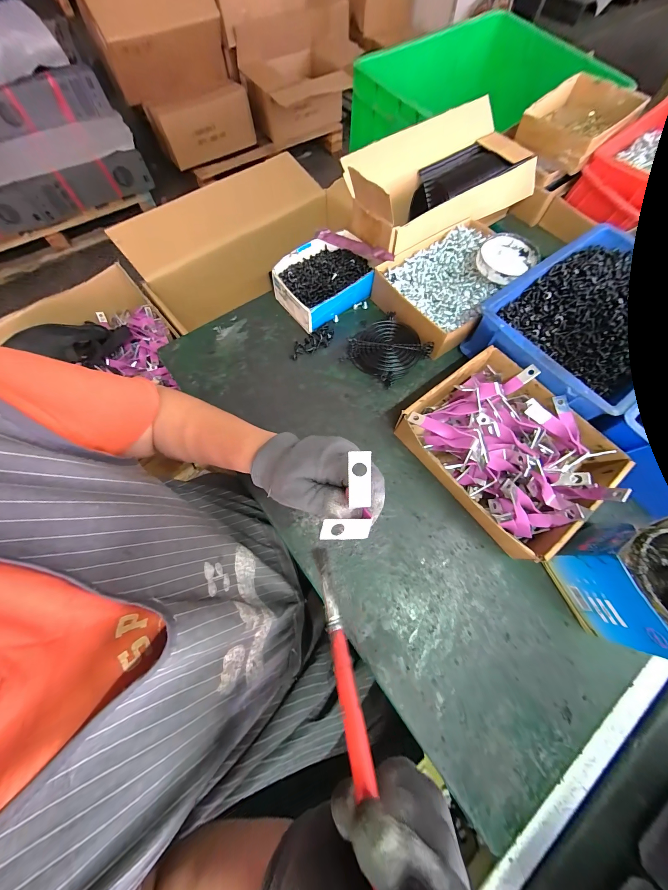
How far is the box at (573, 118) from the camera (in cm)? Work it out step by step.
Endpoints: (514, 137), (648, 99)
Real span ≈ 24.9 cm
Apparent span = √((648 − 514)² + (137 − 99)²) = 139 px
Focal length ≈ 280 px
Distance from the camera = focal length × real span ÷ apparent span = 280 × 24.9 ÷ 139 = 50.2 cm
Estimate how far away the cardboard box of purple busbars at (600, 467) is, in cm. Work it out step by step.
Endpoints: (422, 395), (576, 532)
Real span ≈ 25.5 cm
Apparent span = √((576 − 422)² + (532 − 395)²) = 206 px
Distance from the camera = focal length × real span ÷ apparent span = 280 × 25.5 ÷ 206 = 34.7 cm
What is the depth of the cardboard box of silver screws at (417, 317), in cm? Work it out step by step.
Endpoints: (491, 230), (402, 323)
Real span ≈ 20.5 cm
Apparent span = √((491 − 402)² + (323 − 230)²) = 129 px
Distance from the camera = focal length × real span ÷ apparent span = 280 × 20.5 ÷ 129 = 44.5 cm
